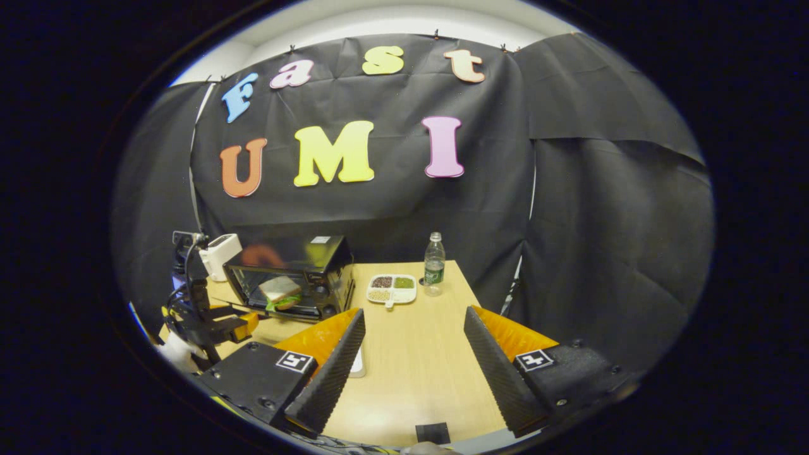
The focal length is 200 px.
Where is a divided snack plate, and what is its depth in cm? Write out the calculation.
Location: (383, 292)
Edges: (367, 290), (416, 292)
Apparent size = √((416 - 367)² + (292 - 290)²) = 49 px
Real size ≈ 15.7 cm
Distance from the camera = focal length × real size / apparent size = 200 × 15.7 / 49 = 64.1 cm
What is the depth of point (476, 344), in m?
0.106
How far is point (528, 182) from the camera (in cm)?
74.7
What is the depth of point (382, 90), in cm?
64.1
